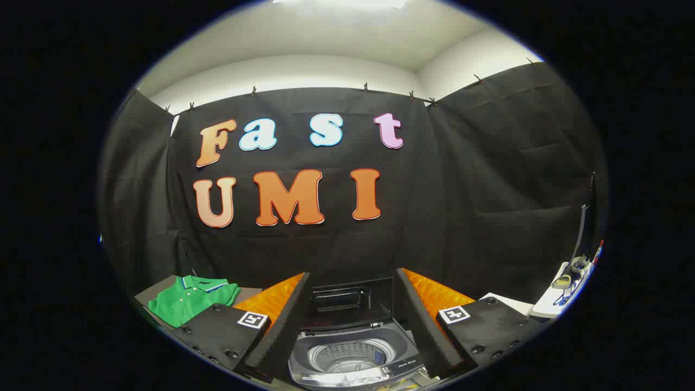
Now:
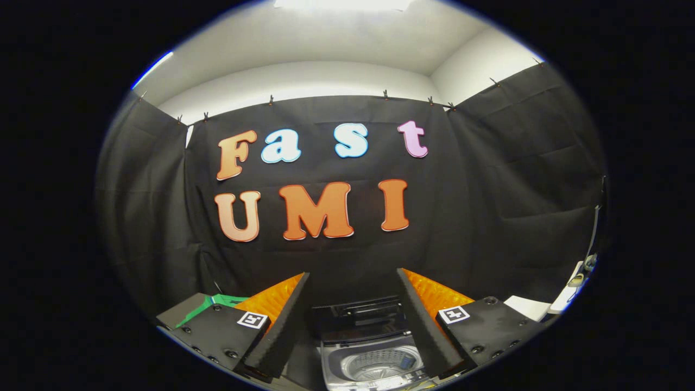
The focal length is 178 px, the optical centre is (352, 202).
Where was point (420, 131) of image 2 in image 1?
[397, 123]
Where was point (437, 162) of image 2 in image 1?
[413, 153]
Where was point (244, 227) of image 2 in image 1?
[220, 213]
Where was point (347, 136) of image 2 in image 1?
[322, 125]
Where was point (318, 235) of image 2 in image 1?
[289, 221]
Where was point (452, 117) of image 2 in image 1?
[433, 111]
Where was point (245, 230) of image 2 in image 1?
[220, 216]
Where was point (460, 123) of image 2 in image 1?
[440, 117]
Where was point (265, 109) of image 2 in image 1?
[247, 99]
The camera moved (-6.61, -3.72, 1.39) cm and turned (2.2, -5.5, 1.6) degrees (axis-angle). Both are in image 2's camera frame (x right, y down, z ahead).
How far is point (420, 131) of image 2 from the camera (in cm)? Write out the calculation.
Same point in image 1: (397, 123)
Lens distortion: too large to triangulate
Depth by eye ≈ 106.7 cm
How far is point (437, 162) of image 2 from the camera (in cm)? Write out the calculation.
Same point in image 1: (413, 153)
Lens distortion: too large to triangulate
Depth by eye ≈ 104.5 cm
